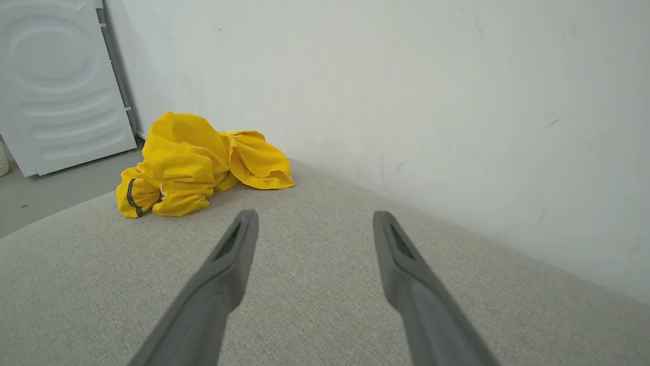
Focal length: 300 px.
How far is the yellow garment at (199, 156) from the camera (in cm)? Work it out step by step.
Actual span: about 20.3 cm
Edge pixels: (121, 177), (264, 140)
Span in the image = sqrt((264 - 121)^2 + (177 - 140)^2) = 148 px
Depth = focal length * actual span / span in the image = 300 * 20.3 / 148 = 41.1 cm
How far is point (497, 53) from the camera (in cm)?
37.2
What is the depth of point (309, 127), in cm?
68.0
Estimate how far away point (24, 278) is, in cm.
30.8
